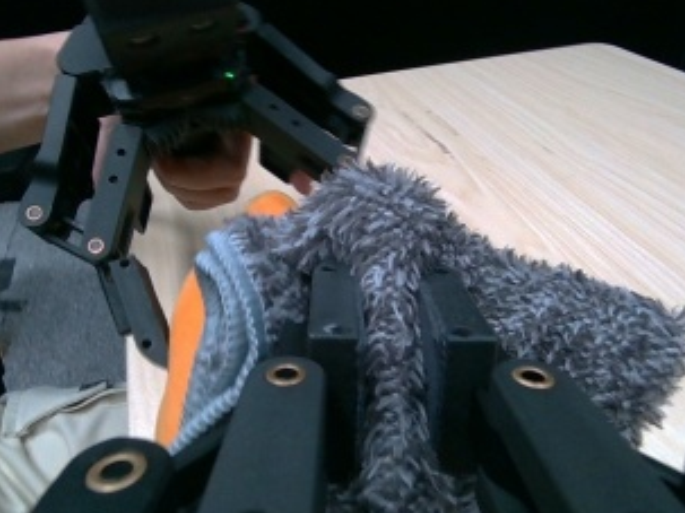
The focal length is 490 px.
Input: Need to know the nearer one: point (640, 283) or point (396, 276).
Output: Between point (640, 283) and point (396, 276), the lens is nearest to point (396, 276).
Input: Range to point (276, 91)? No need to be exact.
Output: Point (276, 91) is at a depth of 0.20 metres.
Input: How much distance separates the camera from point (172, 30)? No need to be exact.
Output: From the viewpoint of this photo, point (172, 30) is 0.16 metres away.
